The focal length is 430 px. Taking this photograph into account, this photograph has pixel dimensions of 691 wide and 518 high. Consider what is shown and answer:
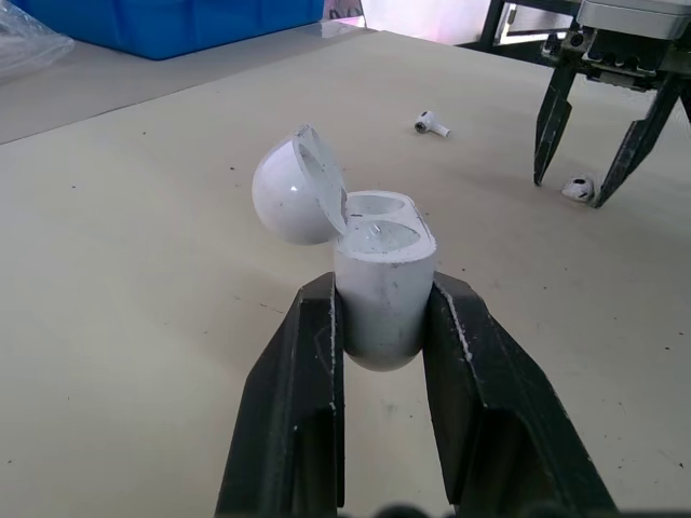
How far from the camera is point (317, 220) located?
0.074 metres

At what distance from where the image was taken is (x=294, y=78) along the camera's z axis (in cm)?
39.7

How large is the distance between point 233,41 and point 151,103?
216 millimetres

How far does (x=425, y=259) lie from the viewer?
3.07 inches

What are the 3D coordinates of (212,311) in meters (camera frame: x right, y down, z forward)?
(-0.049, 0.019, 0.156)

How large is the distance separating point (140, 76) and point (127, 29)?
0.061 m

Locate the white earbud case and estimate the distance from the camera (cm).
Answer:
(380, 283), 7.6 cm

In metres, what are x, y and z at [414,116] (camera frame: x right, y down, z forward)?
(0.054, -0.115, 0.344)

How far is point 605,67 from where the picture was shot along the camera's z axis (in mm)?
220

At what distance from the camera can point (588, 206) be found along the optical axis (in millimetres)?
249

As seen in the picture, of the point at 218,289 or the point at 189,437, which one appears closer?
the point at 189,437

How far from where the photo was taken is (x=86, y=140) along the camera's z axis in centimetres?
25.4

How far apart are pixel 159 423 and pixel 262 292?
0.060m

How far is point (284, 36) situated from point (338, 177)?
522 millimetres

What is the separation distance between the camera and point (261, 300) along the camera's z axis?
16.2 cm

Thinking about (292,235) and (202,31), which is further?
(202,31)

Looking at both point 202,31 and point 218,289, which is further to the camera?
point 202,31

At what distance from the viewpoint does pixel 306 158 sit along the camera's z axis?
78 millimetres
